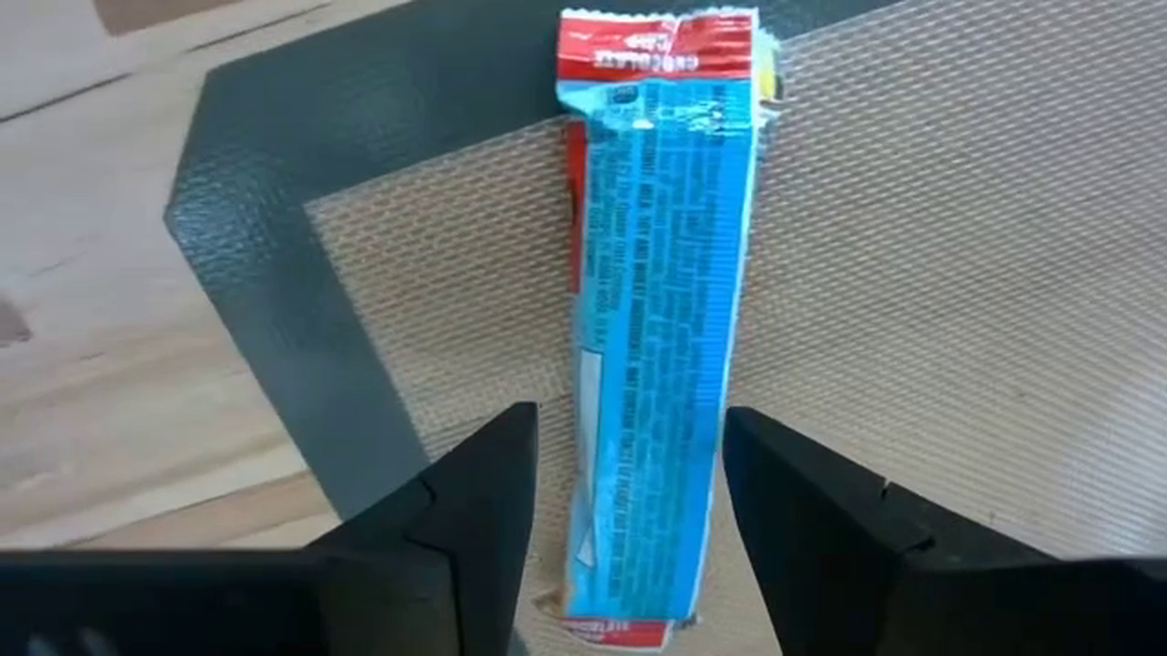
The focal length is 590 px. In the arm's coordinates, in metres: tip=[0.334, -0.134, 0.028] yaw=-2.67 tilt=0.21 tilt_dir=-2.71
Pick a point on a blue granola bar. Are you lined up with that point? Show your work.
Blue granola bar: at (657, 310)
Spot straight below the gripper: (636, 426)
Offset right in the image ≈ 0.003 m
Offset up in the image ≈ 0.022 m
Image right, in the arm's axes = (cos(yaw), sin(yaw)) = (cos(-2.67), sin(-2.67)) = (-0.891, -0.454)
Image up, in the arm's axes = (-sin(yaw), cos(yaw)) = (0.454, -0.891)
Move = offset right × image right + offset up × image up = 0.003 × (-0.891, -0.454) + 0.022 × (0.454, -0.891) = (0.007, -0.021) m
New position = tip + move = (0.334, -0.134) + (0.007, -0.021) = (0.341, -0.155) m
Distance to move = √(0.007² + (-0.021)²) = 0.022 m
Lined up (within 0.02 m)? 0.022 ≥ 0.02, so no
